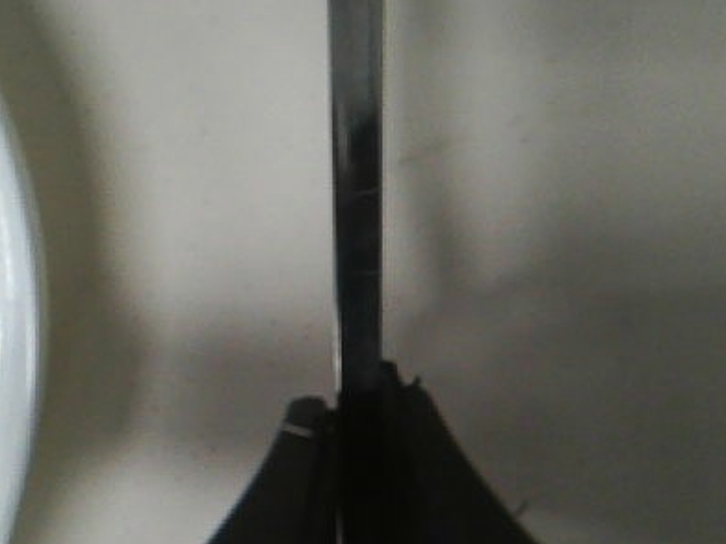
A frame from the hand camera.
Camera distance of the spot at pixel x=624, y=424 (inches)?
5.6 in, roughly.
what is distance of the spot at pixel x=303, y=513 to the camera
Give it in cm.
Roughly 8.6 cm.
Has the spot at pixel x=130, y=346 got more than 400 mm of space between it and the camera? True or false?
False.
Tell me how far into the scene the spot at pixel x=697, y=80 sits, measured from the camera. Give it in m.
It's 0.135 m away.
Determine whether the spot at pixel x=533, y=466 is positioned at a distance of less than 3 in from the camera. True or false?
False.
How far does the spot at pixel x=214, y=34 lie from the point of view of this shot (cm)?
Somewhere near 14.3 cm.
